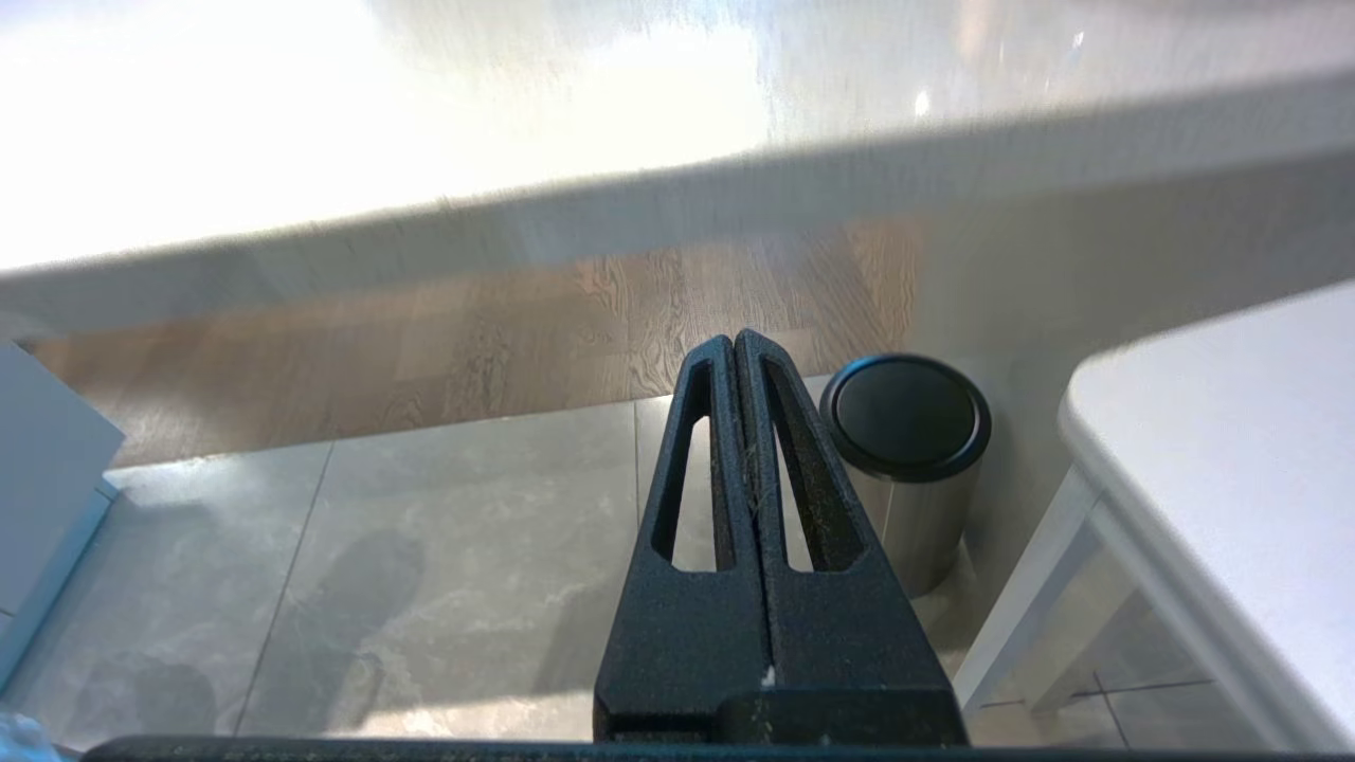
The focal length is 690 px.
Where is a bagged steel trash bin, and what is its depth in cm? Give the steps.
Position in the image: (901, 403)
Edge pixels: (877, 356), (962, 532)
Size in pixels = √((962 - 877)² + (532 - 356)²) = 195 px
True size ≈ 26.4 cm
Depth = focal length · true size / size in pixels = 690 · 26.4 / 195 = 93.4 cm
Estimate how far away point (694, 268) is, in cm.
156.2
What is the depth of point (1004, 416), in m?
0.867
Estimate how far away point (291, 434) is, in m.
1.359
